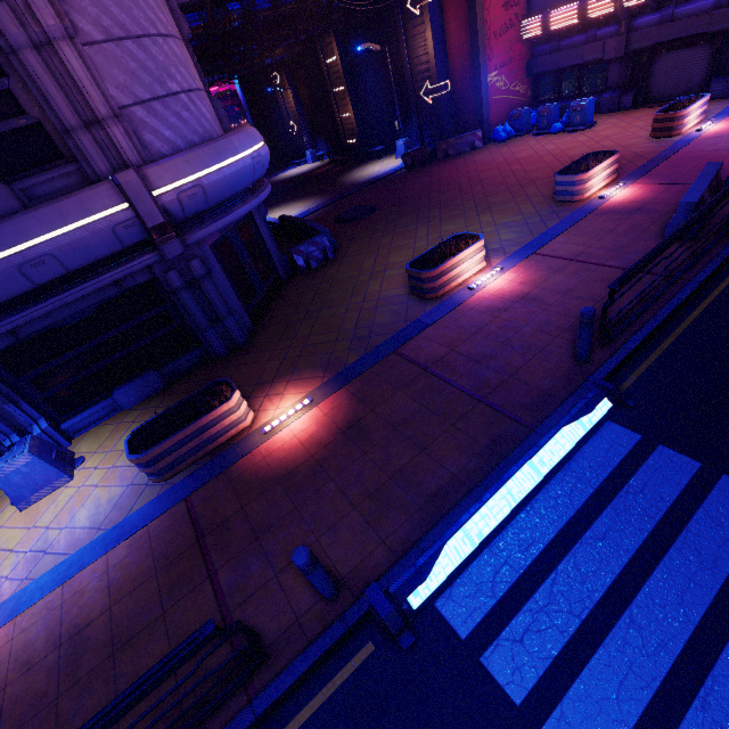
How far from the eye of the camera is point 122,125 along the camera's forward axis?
726 centimetres

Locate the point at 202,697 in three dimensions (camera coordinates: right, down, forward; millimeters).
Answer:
(-1732, 3554, 3889)

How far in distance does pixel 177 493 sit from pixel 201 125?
8373 millimetres

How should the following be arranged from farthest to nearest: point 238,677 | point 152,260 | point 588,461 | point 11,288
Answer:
point 152,260
point 11,288
point 588,461
point 238,677

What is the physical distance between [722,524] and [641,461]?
101cm

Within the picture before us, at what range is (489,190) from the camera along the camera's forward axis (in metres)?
14.6

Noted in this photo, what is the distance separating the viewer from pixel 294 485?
20.1 feet

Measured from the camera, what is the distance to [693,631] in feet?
11.9

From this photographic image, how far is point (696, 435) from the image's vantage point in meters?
5.10

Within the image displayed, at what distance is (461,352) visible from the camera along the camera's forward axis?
754cm

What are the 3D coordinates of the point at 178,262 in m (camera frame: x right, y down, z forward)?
(-4.46, -2.44, 8.73)

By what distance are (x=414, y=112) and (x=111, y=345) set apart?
22067mm

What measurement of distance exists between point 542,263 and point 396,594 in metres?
8.35

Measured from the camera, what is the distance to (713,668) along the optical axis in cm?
341

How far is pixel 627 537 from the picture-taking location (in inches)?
173

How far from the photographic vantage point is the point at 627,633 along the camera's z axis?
3754mm

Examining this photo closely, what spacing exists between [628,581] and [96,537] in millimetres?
8084

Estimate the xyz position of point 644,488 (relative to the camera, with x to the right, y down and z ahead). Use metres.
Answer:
(3.66, 1.62, 4.77)

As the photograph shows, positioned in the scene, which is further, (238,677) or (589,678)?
(238,677)

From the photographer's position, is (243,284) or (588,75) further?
(588,75)

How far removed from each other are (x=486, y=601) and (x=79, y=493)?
26.1 feet

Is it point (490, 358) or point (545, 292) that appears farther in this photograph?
point (545, 292)

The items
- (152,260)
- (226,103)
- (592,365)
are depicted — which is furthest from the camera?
(226,103)
